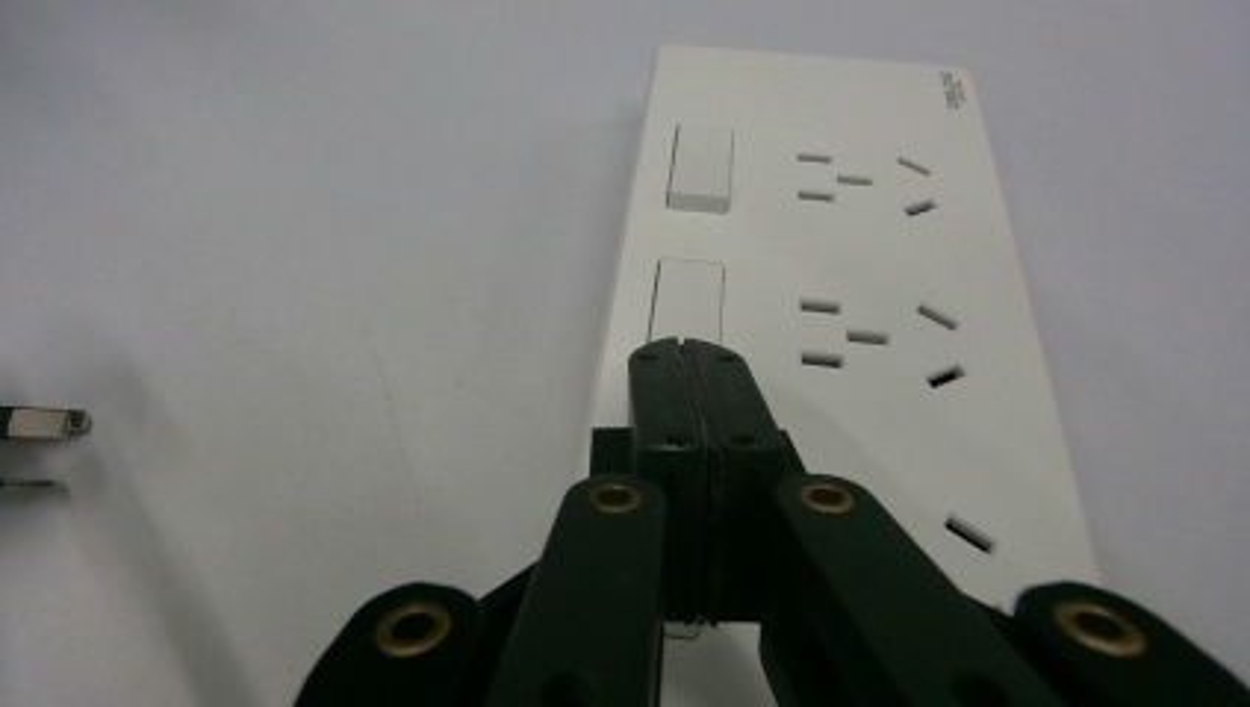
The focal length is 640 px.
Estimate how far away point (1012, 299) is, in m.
0.129
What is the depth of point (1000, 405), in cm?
11.6
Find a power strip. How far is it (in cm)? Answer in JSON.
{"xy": [818, 251], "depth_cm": 13.6}
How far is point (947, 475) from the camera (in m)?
0.109
